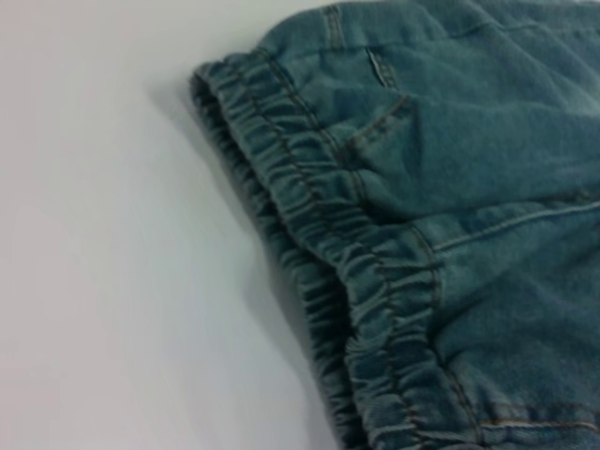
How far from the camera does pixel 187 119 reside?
0.264m

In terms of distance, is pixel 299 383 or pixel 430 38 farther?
pixel 430 38

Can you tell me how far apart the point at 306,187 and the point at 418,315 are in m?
0.067

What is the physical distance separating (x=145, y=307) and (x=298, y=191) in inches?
2.94

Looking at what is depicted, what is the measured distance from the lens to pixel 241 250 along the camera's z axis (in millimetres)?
237

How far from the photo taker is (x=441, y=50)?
0.315 m

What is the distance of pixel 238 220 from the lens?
0.244 m

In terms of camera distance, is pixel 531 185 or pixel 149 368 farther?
pixel 531 185

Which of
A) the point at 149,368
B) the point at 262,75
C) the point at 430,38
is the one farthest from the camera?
the point at 430,38

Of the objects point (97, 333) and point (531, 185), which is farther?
point (531, 185)

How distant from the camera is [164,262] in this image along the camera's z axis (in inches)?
8.78

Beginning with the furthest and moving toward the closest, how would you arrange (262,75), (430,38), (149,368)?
(430,38), (262,75), (149,368)

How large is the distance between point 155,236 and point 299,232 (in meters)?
0.057

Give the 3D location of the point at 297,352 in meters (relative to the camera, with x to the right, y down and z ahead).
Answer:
(0.002, 0.048, 0.222)

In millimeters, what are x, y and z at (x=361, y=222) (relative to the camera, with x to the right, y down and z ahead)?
(27, -2, 231)

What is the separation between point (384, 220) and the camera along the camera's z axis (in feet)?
0.785

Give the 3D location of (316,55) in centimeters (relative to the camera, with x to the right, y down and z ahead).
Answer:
(1.1, -8.2, 27.3)

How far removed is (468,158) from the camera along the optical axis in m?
0.262

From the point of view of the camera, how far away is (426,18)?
0.320 meters

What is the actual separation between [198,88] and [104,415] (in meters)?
0.144

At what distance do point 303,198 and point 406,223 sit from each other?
0.147 feet

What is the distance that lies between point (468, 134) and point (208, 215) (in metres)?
0.127

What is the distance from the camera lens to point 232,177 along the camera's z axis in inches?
10.01
